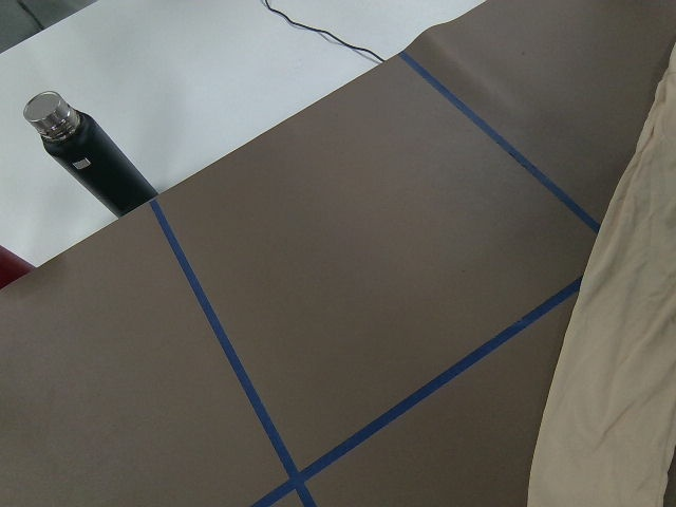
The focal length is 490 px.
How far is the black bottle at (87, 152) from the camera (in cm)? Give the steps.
True span ≈ 6.6 cm
Endpoints: (68, 171), (106, 134)
Span in the image = sqrt((106 - 68)^2 + (171 - 134)^2) = 53 px
Depth = focal length * true span / span in the image = 490 * 6.6 / 53 = 61.0 cm
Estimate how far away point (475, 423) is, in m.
0.458
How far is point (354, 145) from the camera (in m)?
0.631
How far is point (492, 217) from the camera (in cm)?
55.2
